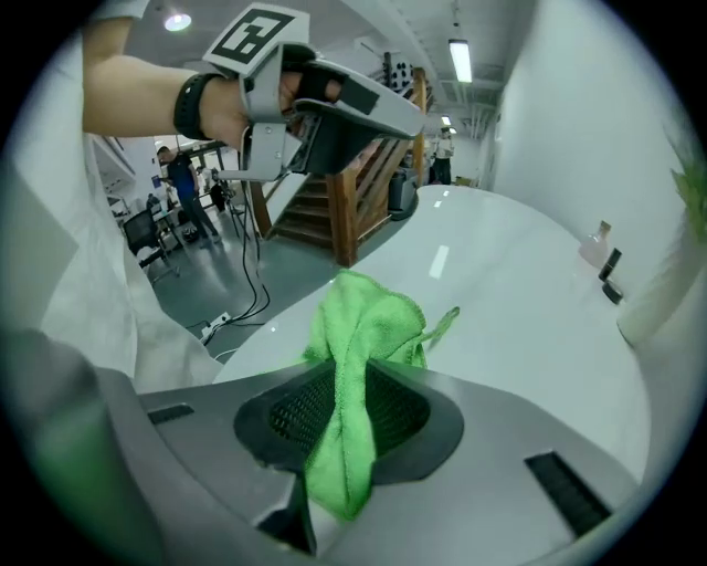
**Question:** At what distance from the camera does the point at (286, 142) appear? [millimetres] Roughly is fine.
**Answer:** That's 109 mm.

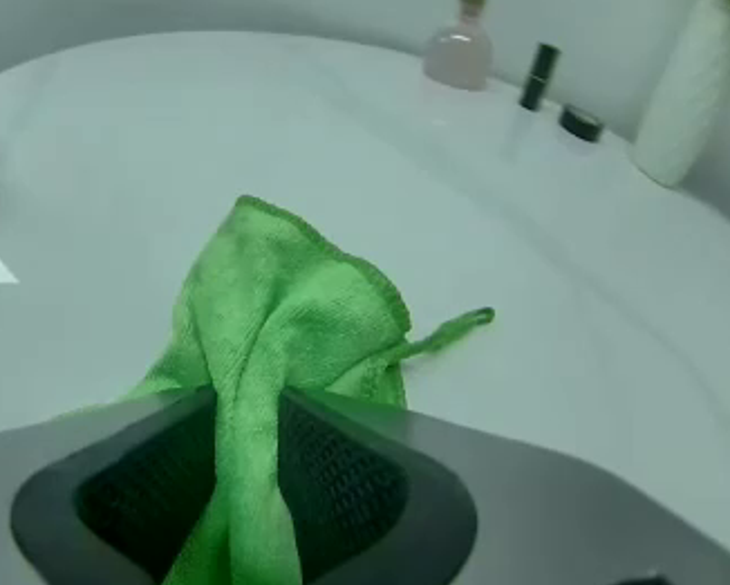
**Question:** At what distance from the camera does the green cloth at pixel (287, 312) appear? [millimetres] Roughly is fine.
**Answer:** That's 120 mm.

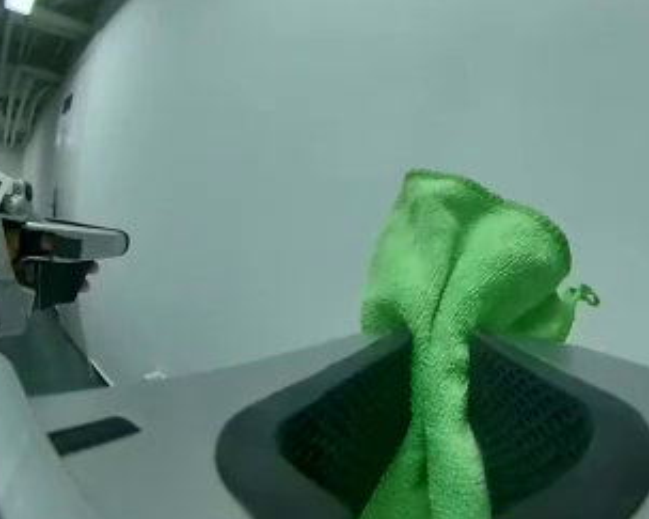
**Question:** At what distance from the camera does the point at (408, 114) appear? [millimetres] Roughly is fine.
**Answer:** That's 484 mm.

